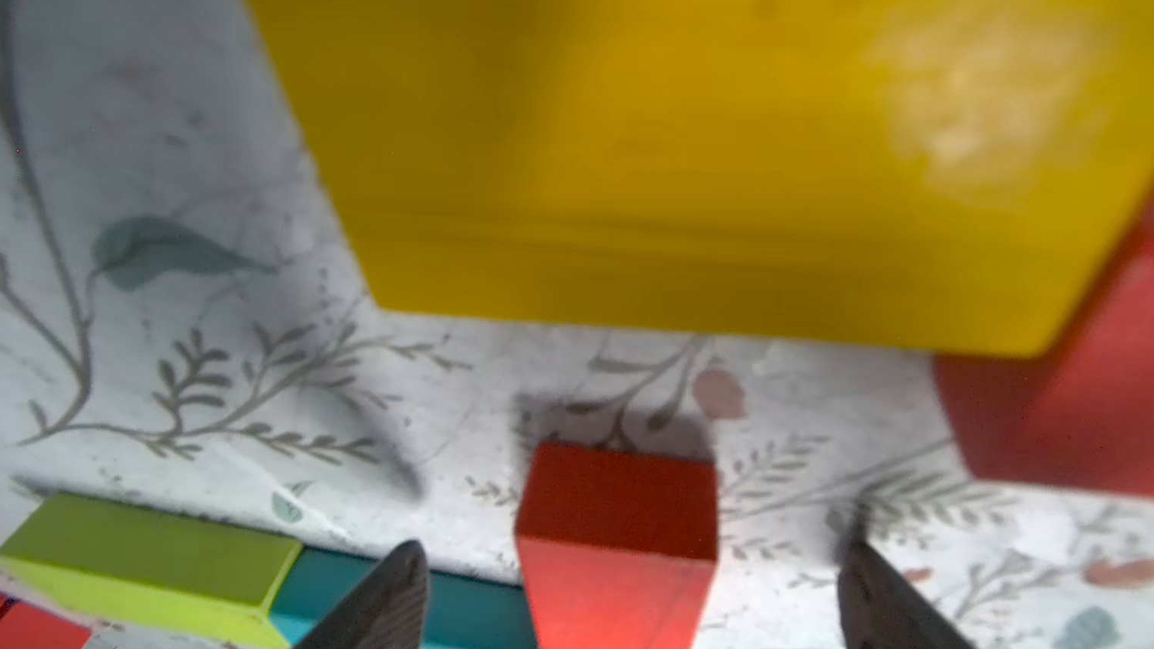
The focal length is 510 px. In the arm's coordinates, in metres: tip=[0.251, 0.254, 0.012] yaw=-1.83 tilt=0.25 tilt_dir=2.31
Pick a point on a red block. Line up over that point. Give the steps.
Red block: pixel (615, 603)
Spot straight below the gripper: (643, 567)
Gap right in the image ≈ -0.003 m
Gap up in the image ≈ 0.007 m, ignoring height (the point only appears below the landing spot because of the viewpoint)
Image right, in the arm's axes = (cos(yaw), sin(yaw)) = (cos(-1.83), sin(-1.83)) = (-0.256, -0.967)
Image up, in the arm's axes = (-sin(yaw), cos(yaw)) = (0.967, -0.256)
Move = gap right · image right + gap up · image up = -0.003 · (-0.256, -0.967) + 0.007 · (0.967, -0.256) = (0.008, 0.001) m
Target = tip + move = (0.251, 0.254) + (0.008, 0.001) = (0.259, 0.255) m
Length of the move = √(0.008² + 0.001²) = 0.008 m
Lined up to begin with (within 0.02 m)? 0.008 < 0.02, so yes
